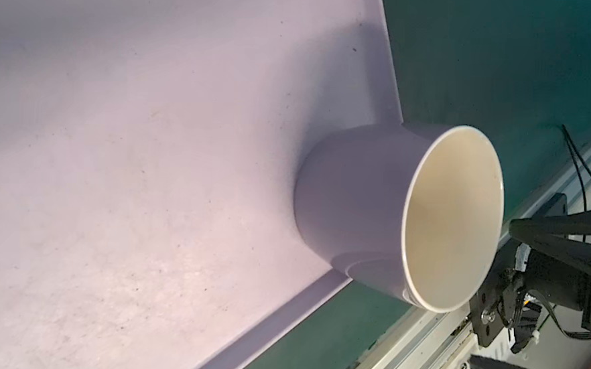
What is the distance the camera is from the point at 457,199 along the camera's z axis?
24.7 centimetres

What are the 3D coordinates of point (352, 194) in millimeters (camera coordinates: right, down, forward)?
(29, 5, 216)

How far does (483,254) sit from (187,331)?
16.0 centimetres

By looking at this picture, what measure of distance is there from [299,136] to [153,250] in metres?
0.091

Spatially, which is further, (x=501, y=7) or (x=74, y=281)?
(x=501, y=7)

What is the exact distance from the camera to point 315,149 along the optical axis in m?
0.257

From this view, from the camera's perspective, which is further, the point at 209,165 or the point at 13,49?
the point at 209,165

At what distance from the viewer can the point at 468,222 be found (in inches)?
9.71

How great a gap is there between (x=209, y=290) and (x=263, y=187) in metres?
0.054

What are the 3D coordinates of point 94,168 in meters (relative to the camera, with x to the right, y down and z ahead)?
(-0.077, -0.006, 0.197)

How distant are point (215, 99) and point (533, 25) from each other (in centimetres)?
33.8

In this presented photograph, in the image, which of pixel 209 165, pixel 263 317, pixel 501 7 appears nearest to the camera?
pixel 209 165

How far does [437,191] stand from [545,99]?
0.890 ft

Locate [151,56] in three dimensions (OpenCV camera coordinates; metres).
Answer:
(-0.058, -0.050, 0.203)

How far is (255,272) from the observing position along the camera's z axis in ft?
0.813

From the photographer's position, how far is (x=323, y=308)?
282mm

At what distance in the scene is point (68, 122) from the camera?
18.9 centimetres

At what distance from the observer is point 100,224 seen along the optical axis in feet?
0.657

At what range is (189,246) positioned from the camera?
224 mm

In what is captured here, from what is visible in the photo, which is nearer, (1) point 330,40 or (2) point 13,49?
(2) point 13,49

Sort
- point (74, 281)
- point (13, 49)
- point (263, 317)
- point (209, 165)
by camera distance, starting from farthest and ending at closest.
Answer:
point (263, 317) → point (209, 165) → point (74, 281) → point (13, 49)

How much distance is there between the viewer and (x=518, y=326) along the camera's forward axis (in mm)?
447

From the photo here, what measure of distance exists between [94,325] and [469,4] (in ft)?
1.036
